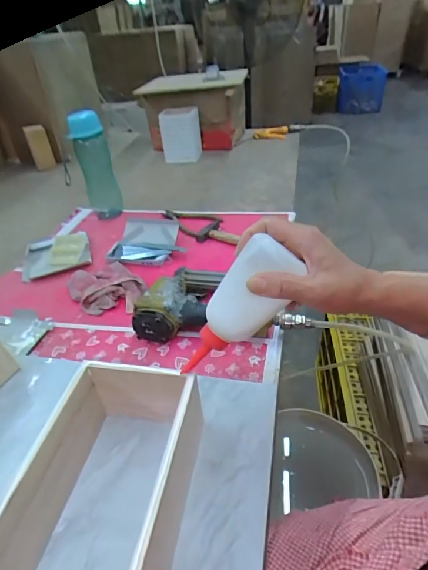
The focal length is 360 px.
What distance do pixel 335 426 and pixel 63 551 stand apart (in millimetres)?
581

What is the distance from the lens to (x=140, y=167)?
1393 mm

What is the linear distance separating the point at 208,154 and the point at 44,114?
585 mm

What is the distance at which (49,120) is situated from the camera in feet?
4.176

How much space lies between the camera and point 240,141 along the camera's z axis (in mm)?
1318

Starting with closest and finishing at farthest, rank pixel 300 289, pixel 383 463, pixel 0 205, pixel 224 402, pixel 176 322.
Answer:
pixel 300 289 < pixel 224 402 < pixel 176 322 < pixel 383 463 < pixel 0 205

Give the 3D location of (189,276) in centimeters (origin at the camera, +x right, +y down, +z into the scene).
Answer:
(-4.2, -1.5, 61.8)

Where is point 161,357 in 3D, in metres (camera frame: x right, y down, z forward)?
(-0.075, 0.105, 0.521)

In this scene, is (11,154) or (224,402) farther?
(11,154)

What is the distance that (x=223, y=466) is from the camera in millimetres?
377

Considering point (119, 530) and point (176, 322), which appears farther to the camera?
point (176, 322)

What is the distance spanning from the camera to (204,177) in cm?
106.3

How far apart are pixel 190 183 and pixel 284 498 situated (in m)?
0.805

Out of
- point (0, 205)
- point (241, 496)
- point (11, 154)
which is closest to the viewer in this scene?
point (241, 496)

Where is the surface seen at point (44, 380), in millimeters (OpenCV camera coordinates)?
(-227, 128, 487)

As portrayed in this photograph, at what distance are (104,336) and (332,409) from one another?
75.0 cm

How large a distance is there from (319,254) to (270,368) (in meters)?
0.213

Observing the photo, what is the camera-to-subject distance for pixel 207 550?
31.8 cm

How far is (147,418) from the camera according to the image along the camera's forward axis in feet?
1.384

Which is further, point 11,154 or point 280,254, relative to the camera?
point 11,154

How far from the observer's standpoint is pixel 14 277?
73.7 cm

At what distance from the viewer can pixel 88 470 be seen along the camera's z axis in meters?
0.383

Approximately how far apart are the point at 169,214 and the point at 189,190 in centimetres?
14.1
